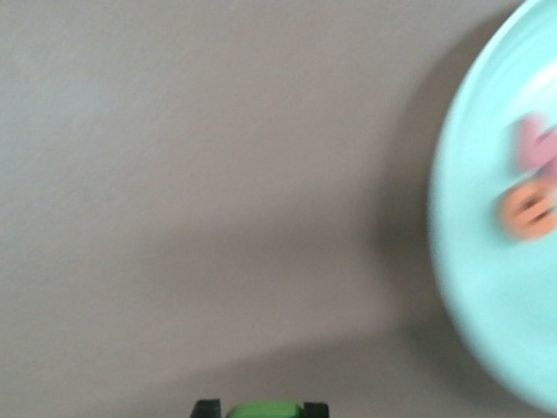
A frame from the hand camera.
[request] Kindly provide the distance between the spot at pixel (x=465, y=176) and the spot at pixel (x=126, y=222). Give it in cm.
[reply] 14.2 cm
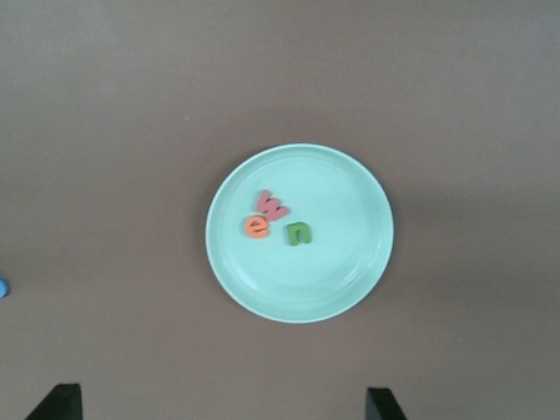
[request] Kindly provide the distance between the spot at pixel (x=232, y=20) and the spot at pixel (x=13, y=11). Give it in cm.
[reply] 22.4 cm
